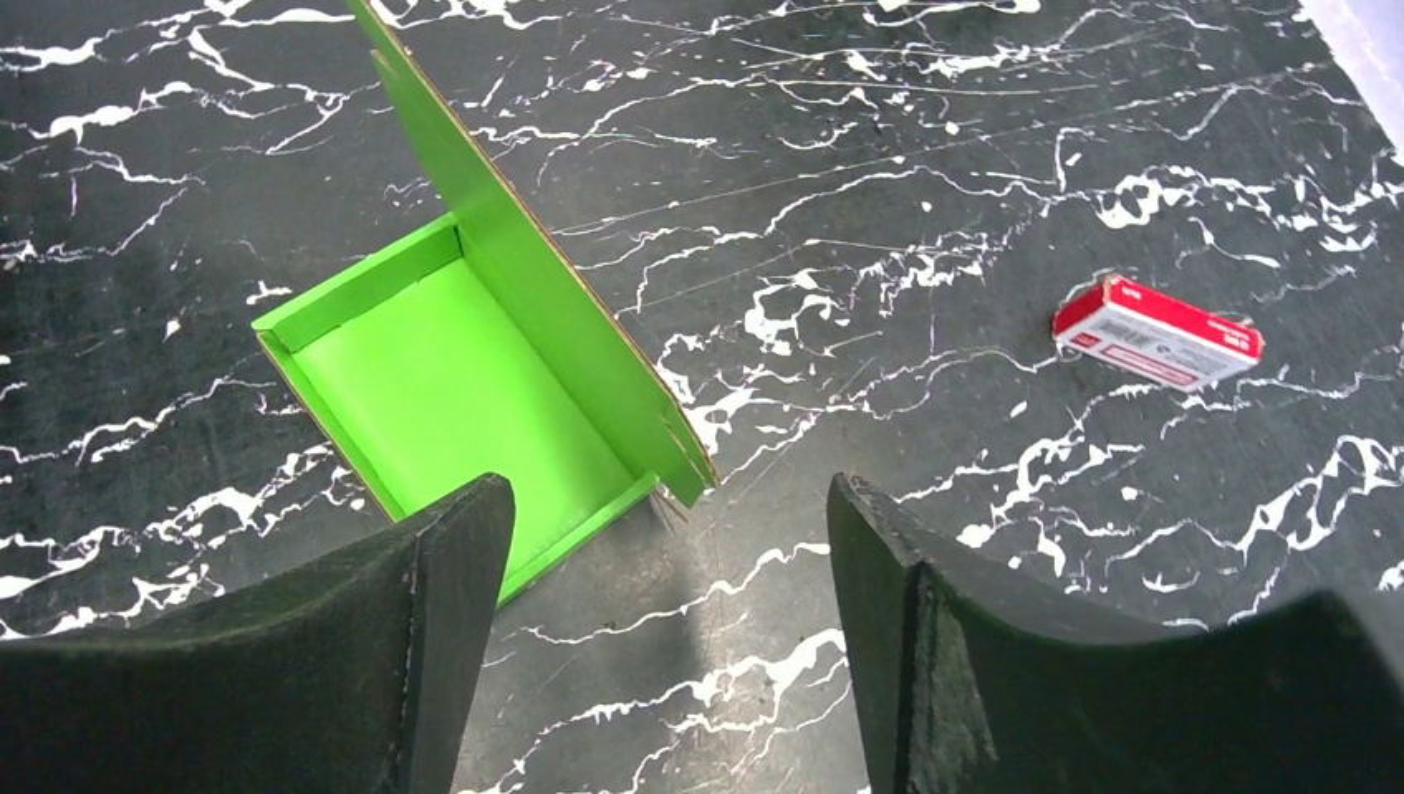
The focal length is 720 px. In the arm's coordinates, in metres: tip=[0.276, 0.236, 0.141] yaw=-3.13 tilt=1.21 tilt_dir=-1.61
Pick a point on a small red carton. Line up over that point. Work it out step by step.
Small red carton: at (1138, 330)
Spot straight below the gripper: (629, 560)
Gap right in the image ≈ 0.207 m
Gap up in the image ≈ 0.092 m
Image right, in the arm's axes = (cos(yaw), sin(yaw)) = (cos(-3.13), sin(-3.13)) = (-1.000, -0.012)
Image up, in the arm's axes = (-sin(yaw), cos(yaw)) = (0.012, -1.000)
Move = gap right × image right + gap up × image up = 0.207 × (-1.000, -0.012) + 0.092 × (0.012, -1.000) = (-0.206, -0.094) m
Goal = tip + move = (0.276, 0.236) + (-0.206, -0.094) = (0.070, 0.142) m
Distance to move = √((-0.206)² + (-0.094)²) = 0.226 m
Lined up before moving (within 0.02 m)? 0.226 ≥ 0.02, so no
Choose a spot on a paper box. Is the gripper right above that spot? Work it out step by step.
Paper box: at (461, 363)
Spot straight below the gripper: (629, 560)
Gap right in the image ≈ -0.067 m
Gap up in the image ≈ 0.073 m
Image right, in the arm's axes = (cos(yaw), sin(yaw)) = (cos(-3.13), sin(-3.13)) = (-1.000, -0.012)
Image up, in the arm's axes = (-sin(yaw), cos(yaw)) = (0.012, -1.000)
Move = gap right × image right + gap up × image up = -0.067 × (-1.000, -0.012) + 0.073 × (0.012, -1.000) = (0.068, -0.072) m
Goal = tip + move = (0.276, 0.236) + (0.068, -0.072) = (0.344, 0.164) m
Distance to move = √(0.068² + (-0.072)²) = 0.099 m
Lined up (within 0.02 m)? 0.099 ≥ 0.02, so no
